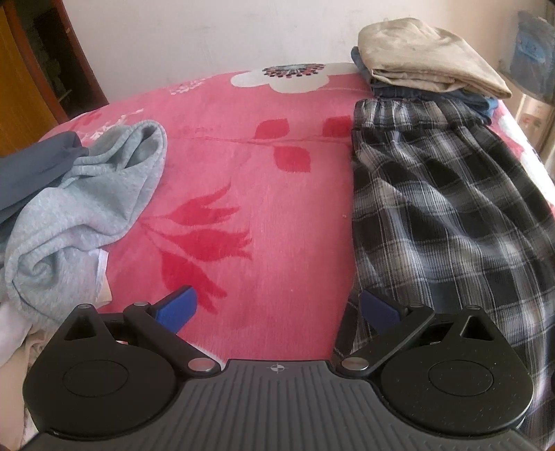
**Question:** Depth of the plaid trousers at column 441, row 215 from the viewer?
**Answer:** It's about 0.184 m away.

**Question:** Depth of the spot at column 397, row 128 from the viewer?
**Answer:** It's about 0.236 m away.

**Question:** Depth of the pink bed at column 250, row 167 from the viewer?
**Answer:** It's about 0.286 m away.

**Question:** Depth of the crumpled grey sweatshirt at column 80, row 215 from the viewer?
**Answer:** It's about 0.177 m away.

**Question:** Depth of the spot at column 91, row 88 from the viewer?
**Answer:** It's about 1.310 m away.

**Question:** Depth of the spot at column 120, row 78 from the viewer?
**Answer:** It's about 1.197 m away.

